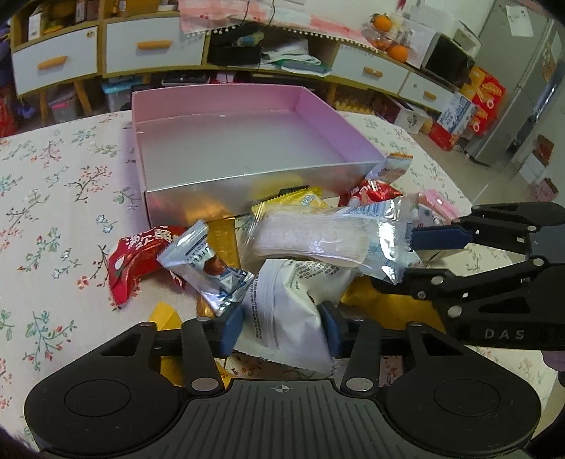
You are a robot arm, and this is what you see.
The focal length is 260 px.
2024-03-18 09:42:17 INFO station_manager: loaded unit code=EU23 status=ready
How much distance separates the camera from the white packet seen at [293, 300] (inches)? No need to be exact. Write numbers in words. five inches
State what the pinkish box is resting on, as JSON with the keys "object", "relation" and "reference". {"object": "pinkish box", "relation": "on", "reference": "white floral-patterned surface"}
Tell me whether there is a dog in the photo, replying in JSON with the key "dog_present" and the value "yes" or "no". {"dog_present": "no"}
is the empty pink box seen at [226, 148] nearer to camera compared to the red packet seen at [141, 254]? no
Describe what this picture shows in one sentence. A black robotic gripper is among a pile of colourful snack packets on a floral-patterned surface, with an empty pinkish box behind them and a kitchen-like area in the background.
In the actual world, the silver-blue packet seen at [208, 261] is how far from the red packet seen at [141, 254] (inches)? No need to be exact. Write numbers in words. two inches
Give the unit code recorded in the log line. EU23
